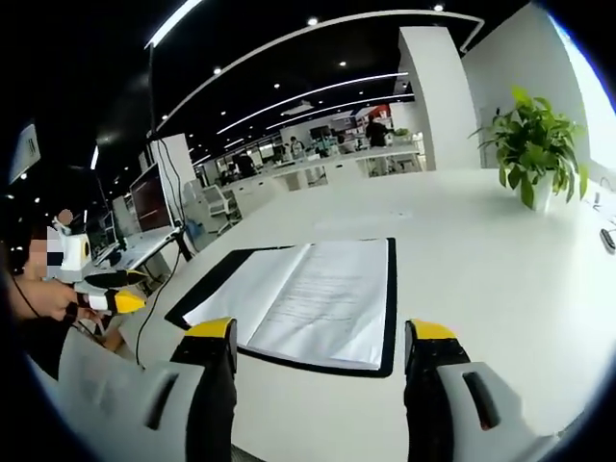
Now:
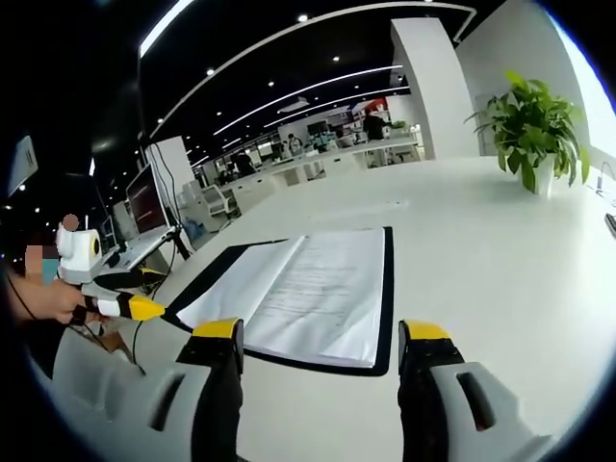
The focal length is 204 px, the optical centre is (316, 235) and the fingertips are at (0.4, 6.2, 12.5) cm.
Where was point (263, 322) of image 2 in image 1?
[273, 327]
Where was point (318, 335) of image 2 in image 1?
[327, 340]
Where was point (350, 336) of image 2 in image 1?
[358, 341]
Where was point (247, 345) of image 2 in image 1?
[259, 348]
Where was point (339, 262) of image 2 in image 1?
[345, 271]
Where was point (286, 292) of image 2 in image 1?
[294, 298]
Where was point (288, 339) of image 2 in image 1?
[298, 343]
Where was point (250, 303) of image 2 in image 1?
[259, 308]
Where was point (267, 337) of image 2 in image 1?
[277, 341]
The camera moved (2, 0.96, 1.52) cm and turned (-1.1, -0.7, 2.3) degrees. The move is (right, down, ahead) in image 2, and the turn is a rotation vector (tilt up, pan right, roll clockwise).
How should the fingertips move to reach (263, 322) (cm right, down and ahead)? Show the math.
Same point in image 1: (273, 327)
Lens distortion: small
With the camera's turn undone = (273, 327) rotated by (1.1, 0.7, -2.3) degrees = (280, 324)
Shift in x = 280 - 263 = 17 px
Pixels from centre = 280 - 316 = -36 px
Depth = (focal length · move right - pixels from centre · move ahead) / shift = (204 · 2 - (-36) · 1.52) / 17 = (408 - (-54.72)) / 17 = 462.72 / 17 = 27.2 cm
Right of the camera ≈ -7.8 cm
Down from the camera ≈ 12.9 cm
Offset = (right, down, depth) - fingertips = (-7.8, 12.9, 27.2) - (0.4, 6.2, 12.5) = (-8.2, 6.7, 14.7) cm
Between the fingers? no
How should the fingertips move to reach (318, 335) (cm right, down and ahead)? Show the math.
Same point in image 1: (327, 340)
Lens distortion: too large to triangulate
Estimated depth ≈ 21.9 cm
Right of the camera ≈ 0.2 cm
Down from the camera ≈ 11.8 cm
Offset = (right, down, depth) - fingertips = (0.2, 11.8, 21.9) - (0.4, 6.2, 12.5) = (-0.2, 5.6, 9.4) cm
Between the fingers? no
